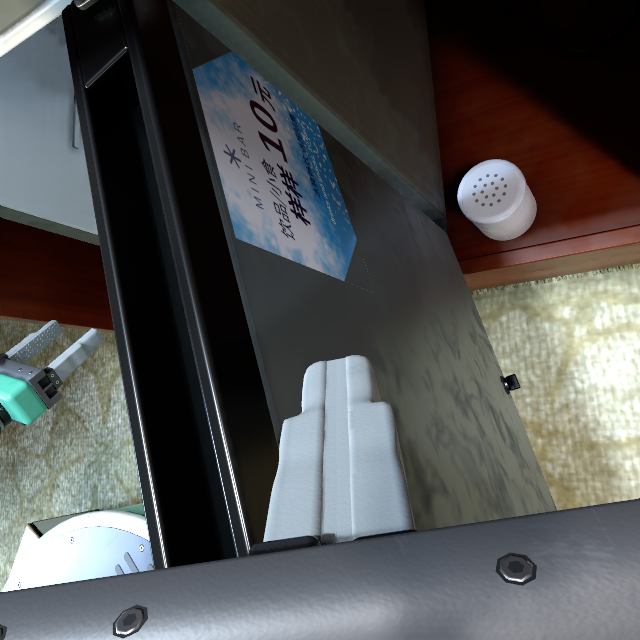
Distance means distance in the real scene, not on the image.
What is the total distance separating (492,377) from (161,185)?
1.373ft

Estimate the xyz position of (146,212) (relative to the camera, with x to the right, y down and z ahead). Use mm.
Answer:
(-79, -49, 241)

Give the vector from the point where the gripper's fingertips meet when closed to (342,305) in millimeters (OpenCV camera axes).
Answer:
(5, -29, 129)

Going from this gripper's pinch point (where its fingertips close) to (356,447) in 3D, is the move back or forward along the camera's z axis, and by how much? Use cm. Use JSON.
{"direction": "back", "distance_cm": 4.8}

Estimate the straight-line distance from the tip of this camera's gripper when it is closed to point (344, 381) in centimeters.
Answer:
1.9

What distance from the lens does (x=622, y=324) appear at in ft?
2.085

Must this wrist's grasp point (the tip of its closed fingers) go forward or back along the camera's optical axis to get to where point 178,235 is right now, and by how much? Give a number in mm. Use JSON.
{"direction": "forward", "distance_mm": 32}

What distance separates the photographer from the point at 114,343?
1.118 meters

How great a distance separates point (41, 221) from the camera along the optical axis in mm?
595

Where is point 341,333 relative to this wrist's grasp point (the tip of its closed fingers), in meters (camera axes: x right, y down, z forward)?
(0.004, -0.013, 0.113)

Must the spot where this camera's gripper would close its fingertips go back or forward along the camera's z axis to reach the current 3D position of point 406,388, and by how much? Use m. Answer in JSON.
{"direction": "forward", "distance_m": 0.159}

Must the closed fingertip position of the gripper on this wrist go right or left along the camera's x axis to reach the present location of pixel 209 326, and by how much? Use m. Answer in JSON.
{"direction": "left", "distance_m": 0.046}

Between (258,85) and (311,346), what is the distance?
17.3 cm

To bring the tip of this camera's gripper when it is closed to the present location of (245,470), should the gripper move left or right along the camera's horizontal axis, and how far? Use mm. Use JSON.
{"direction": "left", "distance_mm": 31}

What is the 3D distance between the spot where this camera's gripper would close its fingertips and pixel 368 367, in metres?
0.016

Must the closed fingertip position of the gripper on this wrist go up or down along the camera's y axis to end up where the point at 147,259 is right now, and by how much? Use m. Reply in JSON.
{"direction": "up", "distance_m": 0.047}

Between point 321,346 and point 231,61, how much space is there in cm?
17.2

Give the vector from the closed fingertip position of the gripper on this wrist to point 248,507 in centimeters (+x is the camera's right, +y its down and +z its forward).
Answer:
(-3.0, 3.8, 0.3)

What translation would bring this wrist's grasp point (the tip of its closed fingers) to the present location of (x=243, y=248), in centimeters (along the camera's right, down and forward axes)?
(-4.0, -5.1, 6.5)

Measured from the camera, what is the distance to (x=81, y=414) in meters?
1.145
